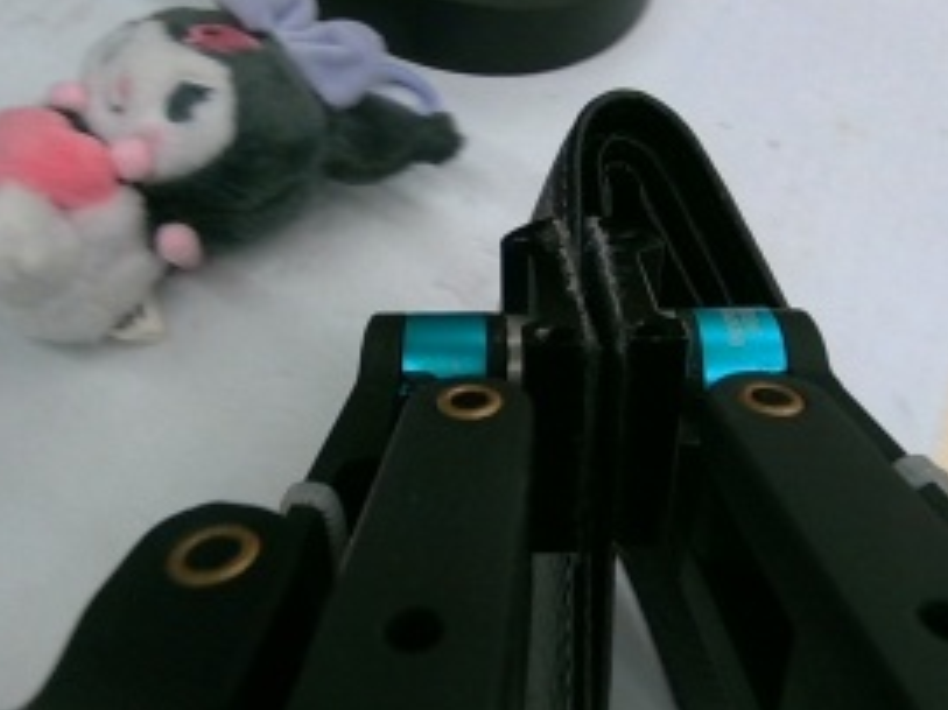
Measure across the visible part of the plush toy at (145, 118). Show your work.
Physical size ≈ 5.7 cm
Edge pixels: (104, 40), (216, 250)
Apparent size = √((216 − 104)² + (250 − 40)²) = 238 px
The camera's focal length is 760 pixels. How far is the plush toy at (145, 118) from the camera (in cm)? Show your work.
Distance from the camera = focal length × physical size ÷ apparent size = 760 × 5.7 ÷ 238 = 18.2 cm
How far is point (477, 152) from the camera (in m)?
0.255
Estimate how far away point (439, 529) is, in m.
0.060
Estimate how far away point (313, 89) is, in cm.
20.3
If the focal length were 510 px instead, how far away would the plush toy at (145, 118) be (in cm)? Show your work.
Distance from the camera = focal length × physical size ÷ apparent size = 510 × 5.7 ÷ 238 = 12.2 cm
